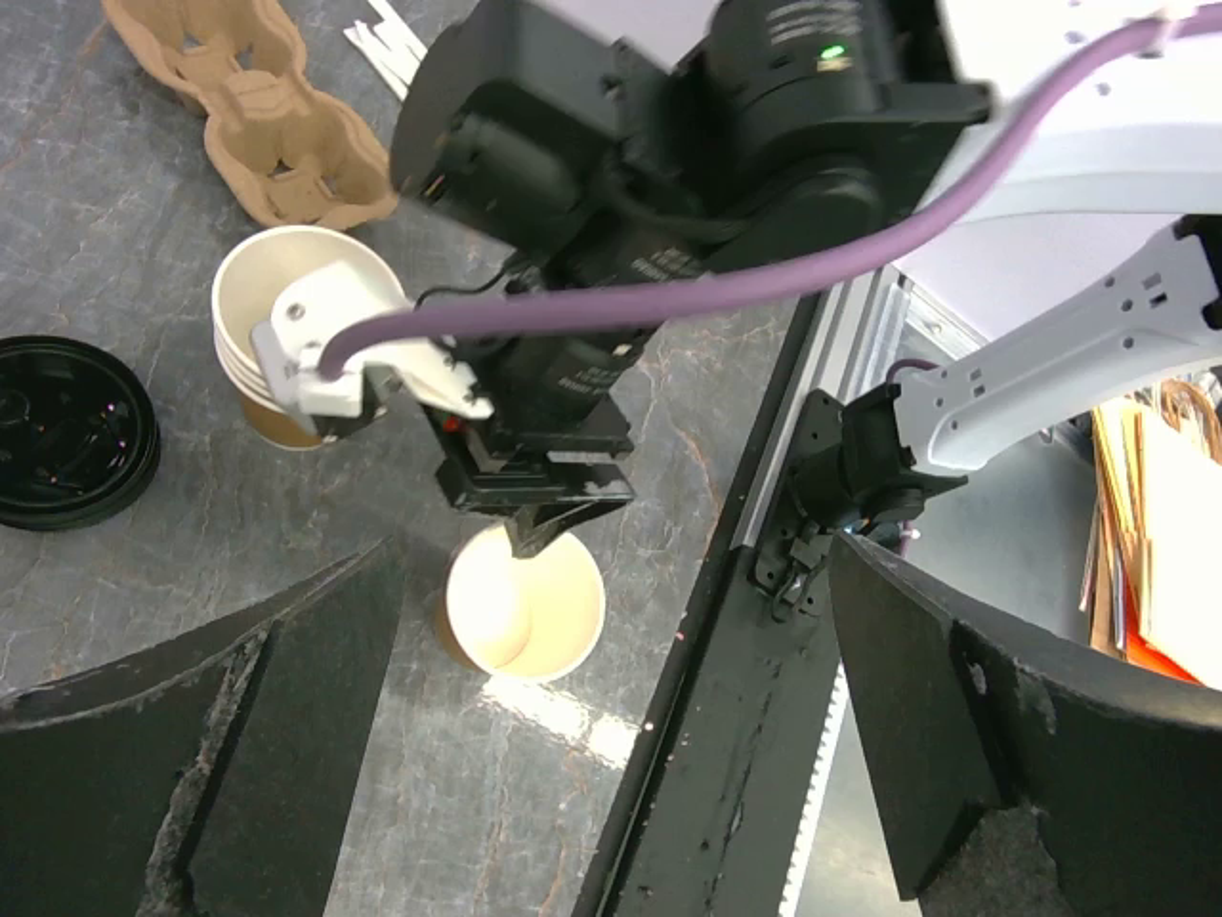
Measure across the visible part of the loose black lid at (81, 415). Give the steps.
True size ≈ 9.1 cm
Edge pixels: (81, 342), (81, 526)
Size in pixels = 526 - 342 = 184 px
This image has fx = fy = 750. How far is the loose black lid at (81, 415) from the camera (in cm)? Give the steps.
Distance = focal length · true size / size in pixels = 750 · 9.1 / 184 = 37.1 cm
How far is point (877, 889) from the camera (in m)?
0.539
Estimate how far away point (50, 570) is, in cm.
38.5
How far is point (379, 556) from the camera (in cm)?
13.6
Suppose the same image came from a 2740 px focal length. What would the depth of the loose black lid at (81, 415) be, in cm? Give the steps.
Distance = focal length · true size / size in pixels = 2740 · 9.1 / 184 = 135.5 cm
